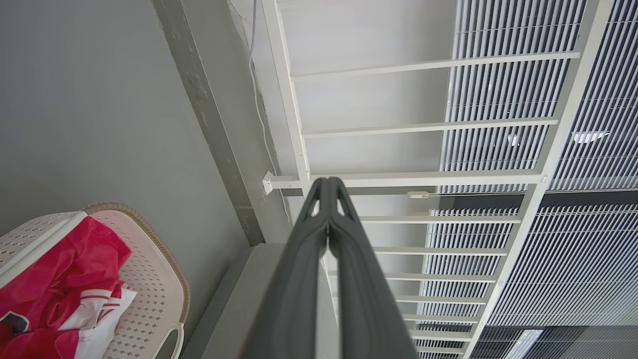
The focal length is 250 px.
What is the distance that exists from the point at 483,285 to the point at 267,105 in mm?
1318

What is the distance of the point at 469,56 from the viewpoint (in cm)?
71.1

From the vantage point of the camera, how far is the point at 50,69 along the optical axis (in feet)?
1.15

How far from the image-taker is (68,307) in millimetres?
328

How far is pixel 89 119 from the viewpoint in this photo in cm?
40.8

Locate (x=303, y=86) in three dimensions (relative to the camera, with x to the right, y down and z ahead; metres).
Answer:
(-0.057, -0.343, 0.972)

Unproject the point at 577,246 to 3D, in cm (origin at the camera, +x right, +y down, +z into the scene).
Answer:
(115.4, 33.0, 101.9)

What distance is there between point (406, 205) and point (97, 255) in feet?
3.58

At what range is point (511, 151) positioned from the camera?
2.721 feet

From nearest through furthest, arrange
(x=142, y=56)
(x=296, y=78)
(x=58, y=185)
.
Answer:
(x=58, y=185) → (x=142, y=56) → (x=296, y=78)

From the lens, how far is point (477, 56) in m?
0.69

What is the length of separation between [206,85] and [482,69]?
79.2cm

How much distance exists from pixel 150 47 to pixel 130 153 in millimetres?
249

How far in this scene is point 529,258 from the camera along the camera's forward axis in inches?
42.78

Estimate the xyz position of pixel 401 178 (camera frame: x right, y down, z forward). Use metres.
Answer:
(0.295, 0.024, 0.864)

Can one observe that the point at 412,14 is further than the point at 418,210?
No

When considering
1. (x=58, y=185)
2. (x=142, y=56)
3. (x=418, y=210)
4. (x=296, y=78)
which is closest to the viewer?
(x=58, y=185)

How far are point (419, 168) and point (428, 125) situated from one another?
0.40m

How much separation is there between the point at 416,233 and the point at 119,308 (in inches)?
44.95

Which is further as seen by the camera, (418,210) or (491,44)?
(418,210)

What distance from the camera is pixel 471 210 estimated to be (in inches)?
38.99

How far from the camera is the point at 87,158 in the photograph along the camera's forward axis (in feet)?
1.33

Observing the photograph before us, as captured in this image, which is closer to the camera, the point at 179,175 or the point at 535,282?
the point at 179,175
